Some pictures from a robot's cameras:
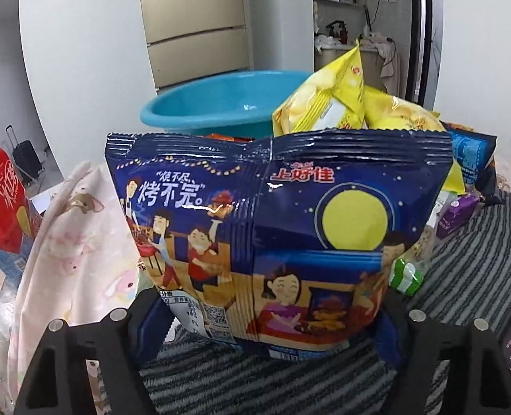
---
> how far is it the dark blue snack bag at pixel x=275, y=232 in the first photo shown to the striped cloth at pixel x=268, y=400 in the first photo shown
10.5 centimeters
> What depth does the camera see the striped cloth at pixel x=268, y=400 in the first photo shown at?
10.4 centimeters
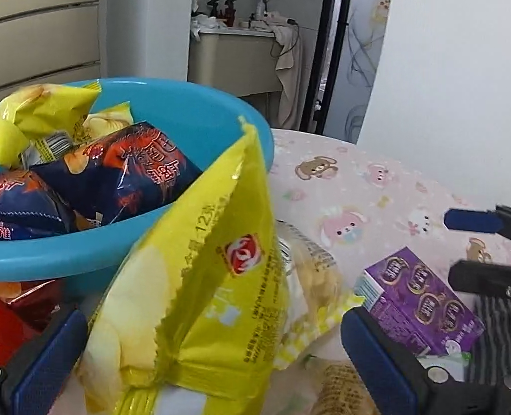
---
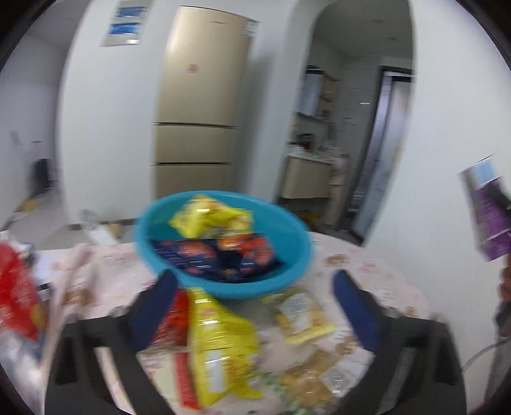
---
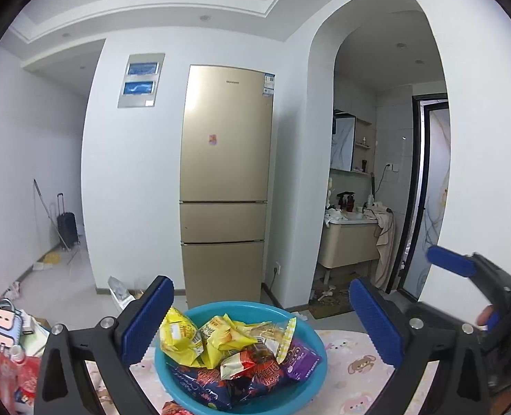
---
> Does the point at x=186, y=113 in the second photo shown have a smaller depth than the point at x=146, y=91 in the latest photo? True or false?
true
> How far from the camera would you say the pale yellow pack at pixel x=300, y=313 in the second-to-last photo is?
26.9 centimeters
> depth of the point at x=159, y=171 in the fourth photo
153.9 centimeters
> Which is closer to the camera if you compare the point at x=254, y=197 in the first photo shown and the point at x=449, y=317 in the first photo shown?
the point at x=254, y=197 in the first photo shown
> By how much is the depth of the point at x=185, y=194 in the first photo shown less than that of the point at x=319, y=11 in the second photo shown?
169.8 centimeters
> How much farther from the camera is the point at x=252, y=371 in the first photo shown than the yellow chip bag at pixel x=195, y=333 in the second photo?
4.0 centimeters
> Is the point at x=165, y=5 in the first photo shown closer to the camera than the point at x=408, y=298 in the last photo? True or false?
true
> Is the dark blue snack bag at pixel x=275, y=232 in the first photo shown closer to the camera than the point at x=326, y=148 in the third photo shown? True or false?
true
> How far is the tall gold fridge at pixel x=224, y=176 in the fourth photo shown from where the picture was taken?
118.6 centimeters
